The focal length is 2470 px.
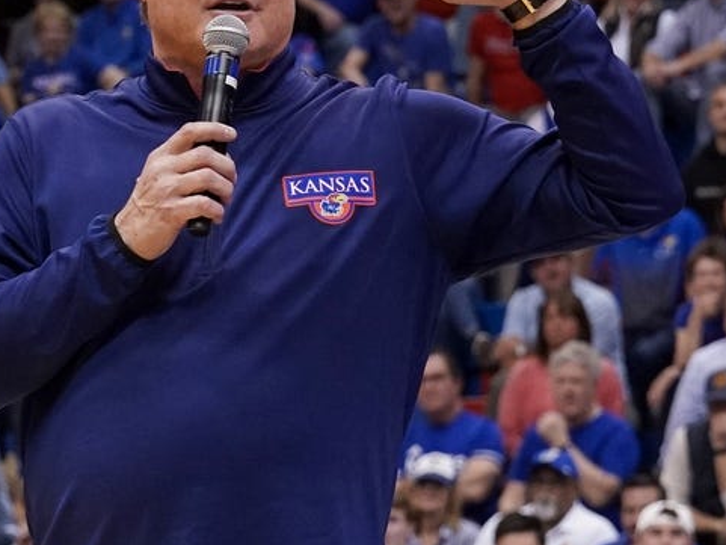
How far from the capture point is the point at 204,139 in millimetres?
3131

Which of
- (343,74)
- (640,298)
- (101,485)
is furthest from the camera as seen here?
(343,74)

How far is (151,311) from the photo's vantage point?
328 centimetres

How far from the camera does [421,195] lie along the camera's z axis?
344 cm

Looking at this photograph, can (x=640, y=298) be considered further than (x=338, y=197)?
Yes

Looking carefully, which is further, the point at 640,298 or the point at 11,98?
the point at 11,98

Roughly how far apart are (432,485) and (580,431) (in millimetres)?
972

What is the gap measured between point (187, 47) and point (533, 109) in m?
12.9

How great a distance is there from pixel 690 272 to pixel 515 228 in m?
9.27

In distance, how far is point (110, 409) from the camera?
3243mm

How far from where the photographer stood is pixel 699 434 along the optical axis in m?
11.4

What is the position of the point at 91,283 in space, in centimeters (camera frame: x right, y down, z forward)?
(-34, 1, 316)

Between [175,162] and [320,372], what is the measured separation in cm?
34

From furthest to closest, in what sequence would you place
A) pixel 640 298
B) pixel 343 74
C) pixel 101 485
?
1. pixel 343 74
2. pixel 640 298
3. pixel 101 485

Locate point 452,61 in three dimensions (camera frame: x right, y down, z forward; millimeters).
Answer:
(588, -1393, 16304)

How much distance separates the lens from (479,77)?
1632cm

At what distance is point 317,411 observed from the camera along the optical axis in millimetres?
3211

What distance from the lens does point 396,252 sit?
3.36 metres

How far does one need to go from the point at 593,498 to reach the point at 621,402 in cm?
75

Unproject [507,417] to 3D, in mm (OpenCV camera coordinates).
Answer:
(735, 735, 12486)

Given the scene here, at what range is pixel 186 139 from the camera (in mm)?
3128

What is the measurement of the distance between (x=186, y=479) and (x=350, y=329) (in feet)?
0.97

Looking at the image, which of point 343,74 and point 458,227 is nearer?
point 458,227
